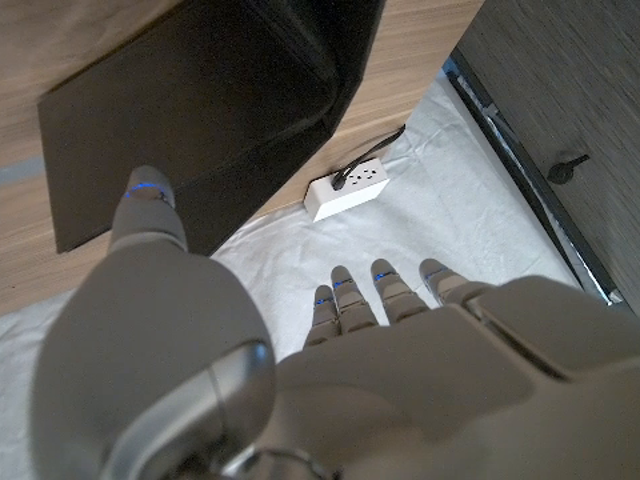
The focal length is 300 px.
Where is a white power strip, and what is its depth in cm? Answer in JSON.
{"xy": [327, 200], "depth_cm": 50.7}
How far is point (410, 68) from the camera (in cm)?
35.4
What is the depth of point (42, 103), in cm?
20.0
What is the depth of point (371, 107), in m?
0.393
